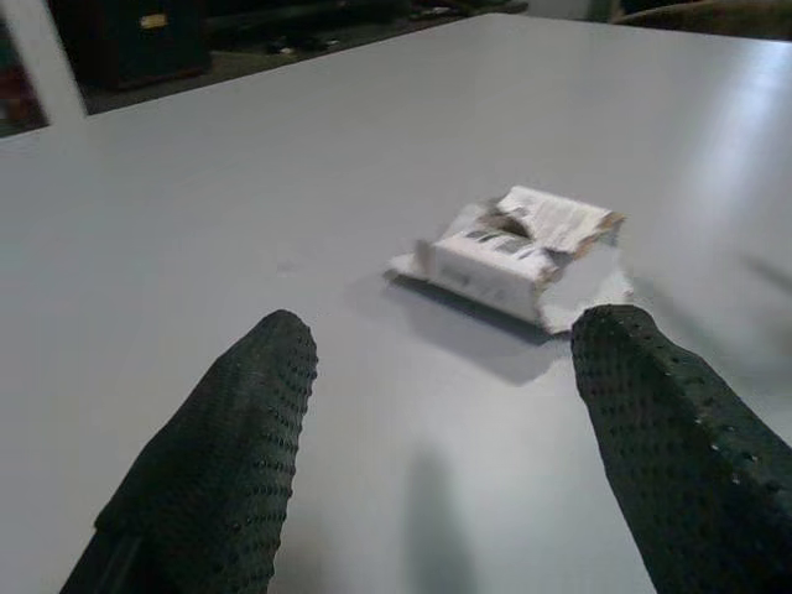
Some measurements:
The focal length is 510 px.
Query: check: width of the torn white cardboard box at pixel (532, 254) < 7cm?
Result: no
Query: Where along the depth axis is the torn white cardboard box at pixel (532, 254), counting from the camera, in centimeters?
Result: 24.9cm
